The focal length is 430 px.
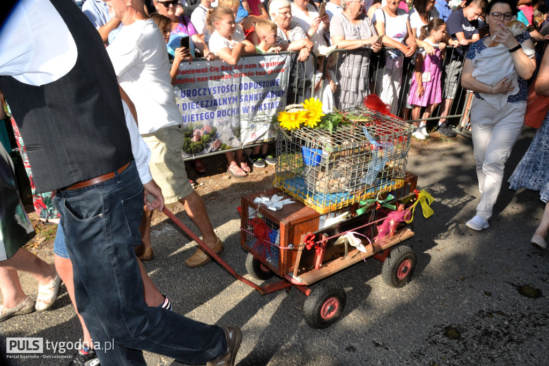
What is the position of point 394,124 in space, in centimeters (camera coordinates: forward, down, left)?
(350, -47, -97)

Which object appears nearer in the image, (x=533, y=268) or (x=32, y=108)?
(x=32, y=108)

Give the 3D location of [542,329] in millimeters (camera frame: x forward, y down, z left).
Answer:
(3342, 1124, -2064)

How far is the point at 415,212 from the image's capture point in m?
5.02

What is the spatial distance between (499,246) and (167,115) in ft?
11.5

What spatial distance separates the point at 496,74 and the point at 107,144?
3831 mm

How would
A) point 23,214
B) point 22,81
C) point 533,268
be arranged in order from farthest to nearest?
1. point 533,268
2. point 23,214
3. point 22,81

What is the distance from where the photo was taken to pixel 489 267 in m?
4.07

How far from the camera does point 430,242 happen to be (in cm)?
445

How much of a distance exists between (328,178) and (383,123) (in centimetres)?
77

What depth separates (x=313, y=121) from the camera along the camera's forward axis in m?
3.23

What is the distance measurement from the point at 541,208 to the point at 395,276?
2.79 meters

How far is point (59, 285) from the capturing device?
3.49m

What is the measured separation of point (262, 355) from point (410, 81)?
5506 millimetres

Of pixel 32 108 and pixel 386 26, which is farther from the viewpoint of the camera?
pixel 386 26

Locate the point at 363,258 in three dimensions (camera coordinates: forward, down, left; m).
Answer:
(3.42, 0.59, -0.70)

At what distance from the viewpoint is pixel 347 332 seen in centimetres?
323

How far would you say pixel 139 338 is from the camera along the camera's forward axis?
2.21m

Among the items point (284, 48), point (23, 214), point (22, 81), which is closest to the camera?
point (22, 81)

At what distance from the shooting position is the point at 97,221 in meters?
2.00

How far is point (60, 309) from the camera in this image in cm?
336

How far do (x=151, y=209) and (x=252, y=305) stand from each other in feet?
4.37

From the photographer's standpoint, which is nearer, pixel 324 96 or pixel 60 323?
pixel 60 323
